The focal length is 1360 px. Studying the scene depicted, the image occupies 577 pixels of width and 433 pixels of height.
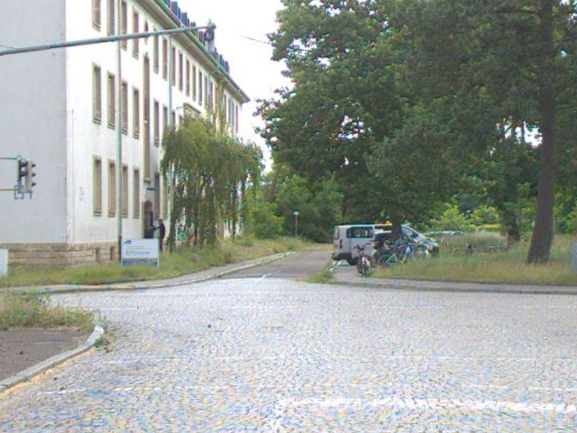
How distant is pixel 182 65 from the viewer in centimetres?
7881

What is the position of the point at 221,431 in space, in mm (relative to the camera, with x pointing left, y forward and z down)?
(523, 10770, 1607)

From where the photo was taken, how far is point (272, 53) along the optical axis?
58238 mm

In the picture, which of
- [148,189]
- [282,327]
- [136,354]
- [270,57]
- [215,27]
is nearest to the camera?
[136,354]

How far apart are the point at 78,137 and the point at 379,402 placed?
1559 inches

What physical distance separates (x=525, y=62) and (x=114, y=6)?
2223 centimetres

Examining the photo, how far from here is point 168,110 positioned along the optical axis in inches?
2887

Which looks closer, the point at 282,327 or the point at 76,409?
the point at 76,409

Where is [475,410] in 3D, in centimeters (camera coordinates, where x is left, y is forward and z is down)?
(-162, 1178, 161)

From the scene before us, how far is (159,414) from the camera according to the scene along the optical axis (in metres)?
11.8

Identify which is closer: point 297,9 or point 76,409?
point 76,409

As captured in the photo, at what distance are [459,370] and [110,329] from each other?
8.82m

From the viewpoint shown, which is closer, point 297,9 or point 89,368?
point 89,368

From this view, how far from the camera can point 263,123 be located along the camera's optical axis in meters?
56.7

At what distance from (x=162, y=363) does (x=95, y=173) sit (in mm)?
37992

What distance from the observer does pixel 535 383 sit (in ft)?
45.4

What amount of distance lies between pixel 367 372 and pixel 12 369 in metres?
4.27

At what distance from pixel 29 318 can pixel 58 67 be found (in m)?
29.5

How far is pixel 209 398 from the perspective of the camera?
12.9 meters

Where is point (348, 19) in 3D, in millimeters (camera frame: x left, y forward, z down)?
(-2502, 56773, -7777)

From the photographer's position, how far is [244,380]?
14373 mm

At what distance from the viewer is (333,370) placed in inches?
594

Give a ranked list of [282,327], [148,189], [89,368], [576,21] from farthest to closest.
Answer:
[148,189]
[576,21]
[282,327]
[89,368]
